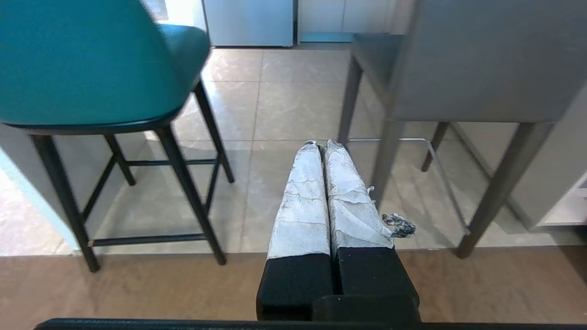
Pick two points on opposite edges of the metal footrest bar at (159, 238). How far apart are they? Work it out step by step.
Physical size ≈ 33.0 cm
Edges: (88, 243), (204, 236)
Apparent size = √((204 - 88)² + (243 - 236)²) = 116 px
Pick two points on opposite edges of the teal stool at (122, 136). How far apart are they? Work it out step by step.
Physical size ≈ 48.7 cm
Edges: (29, 136), (219, 136)
Apparent size = 219 - 29 = 190 px
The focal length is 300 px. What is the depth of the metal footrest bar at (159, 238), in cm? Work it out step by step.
Depth = focal length · physical size / apparent size = 300 · 33.0 / 116 = 85.3 cm
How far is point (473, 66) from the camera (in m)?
0.531
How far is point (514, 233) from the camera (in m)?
1.031
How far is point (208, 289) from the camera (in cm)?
87.8
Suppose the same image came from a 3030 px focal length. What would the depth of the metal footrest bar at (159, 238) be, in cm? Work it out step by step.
Depth = focal length · physical size / apparent size = 3030 · 33.0 / 116 = 862.0 cm
